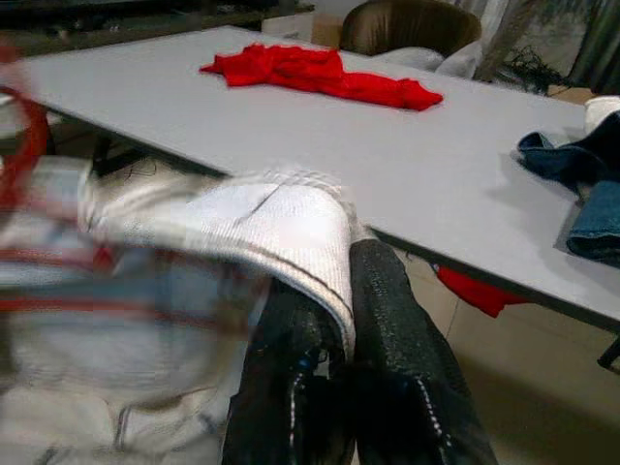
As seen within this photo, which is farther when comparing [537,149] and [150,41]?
[150,41]

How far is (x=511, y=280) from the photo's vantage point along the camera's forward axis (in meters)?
0.326

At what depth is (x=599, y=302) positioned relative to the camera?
12.31 inches

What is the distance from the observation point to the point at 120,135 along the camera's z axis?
1.580 ft

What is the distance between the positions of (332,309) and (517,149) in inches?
22.94

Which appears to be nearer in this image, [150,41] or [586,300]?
[586,300]

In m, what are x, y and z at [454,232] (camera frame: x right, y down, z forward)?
(0.136, 0.003, 0.372)

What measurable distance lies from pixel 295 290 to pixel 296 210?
23mm

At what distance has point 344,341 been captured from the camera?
0.198 feet

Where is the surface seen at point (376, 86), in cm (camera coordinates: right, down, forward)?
(11.3, -25.0, 68.4)

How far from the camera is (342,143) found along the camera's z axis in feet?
1.678

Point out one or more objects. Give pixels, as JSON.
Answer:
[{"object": "cloth", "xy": [292, 228]}]

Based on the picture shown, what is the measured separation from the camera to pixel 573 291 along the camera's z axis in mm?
321

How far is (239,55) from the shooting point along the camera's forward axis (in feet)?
2.357

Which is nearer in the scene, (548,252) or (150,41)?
(548,252)

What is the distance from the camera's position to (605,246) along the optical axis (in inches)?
13.09

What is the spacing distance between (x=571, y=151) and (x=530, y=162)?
52 millimetres

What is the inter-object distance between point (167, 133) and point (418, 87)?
44.2 cm
